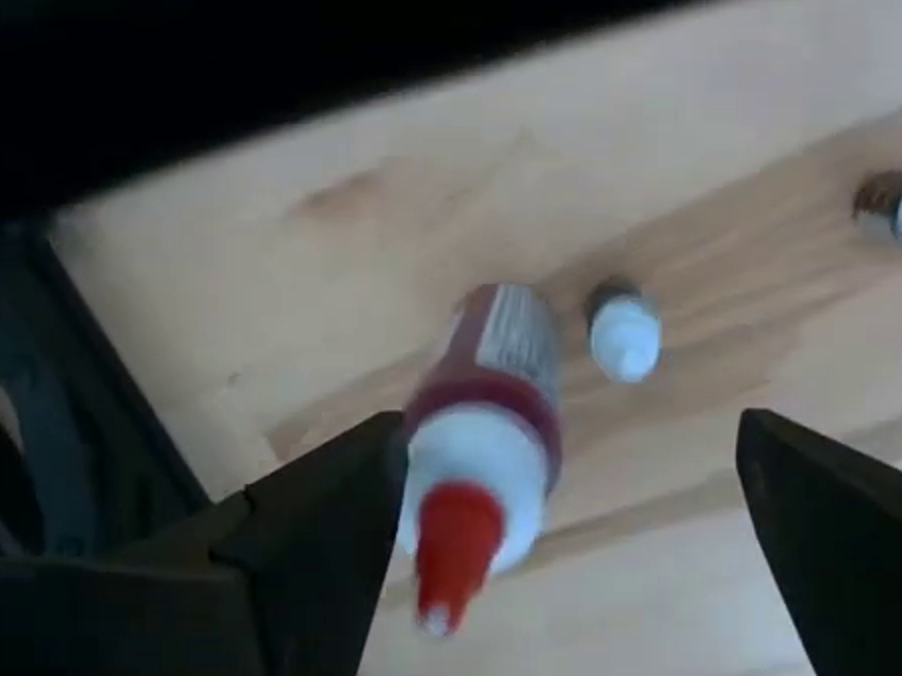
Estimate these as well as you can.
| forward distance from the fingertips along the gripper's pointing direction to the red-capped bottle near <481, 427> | 0.01 meters |
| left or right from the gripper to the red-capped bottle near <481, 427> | Left |
